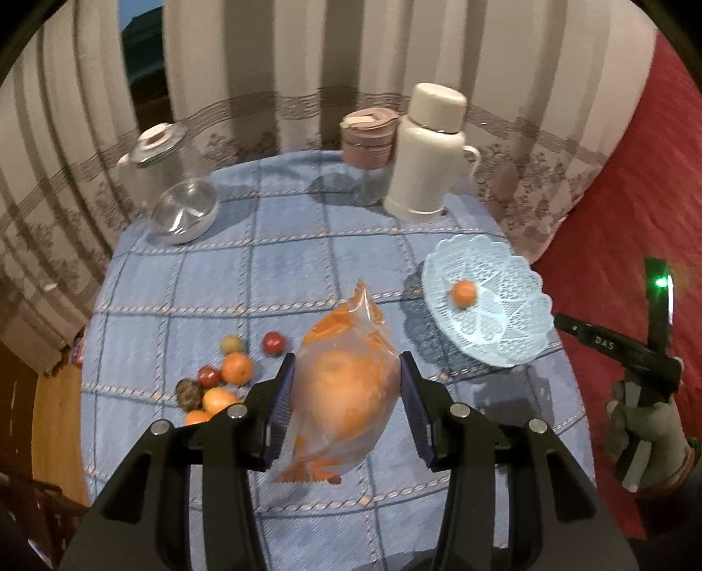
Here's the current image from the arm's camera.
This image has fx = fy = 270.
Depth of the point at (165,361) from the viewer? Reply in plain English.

Around 29.7 centimeters.

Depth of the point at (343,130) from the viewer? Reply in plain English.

Around 37.4 centimeters.

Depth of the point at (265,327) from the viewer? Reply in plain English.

Around 34.6 centimeters.

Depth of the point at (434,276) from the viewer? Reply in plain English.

Around 37.6 centimeters.

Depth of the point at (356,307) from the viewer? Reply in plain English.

Around 13.3 centimeters.

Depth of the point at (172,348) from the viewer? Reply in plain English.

Around 30.9 centimeters.

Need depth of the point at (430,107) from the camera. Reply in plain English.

I'd say 31.9 centimeters.

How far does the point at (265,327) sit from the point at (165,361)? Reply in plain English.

approx 15.5 centimeters

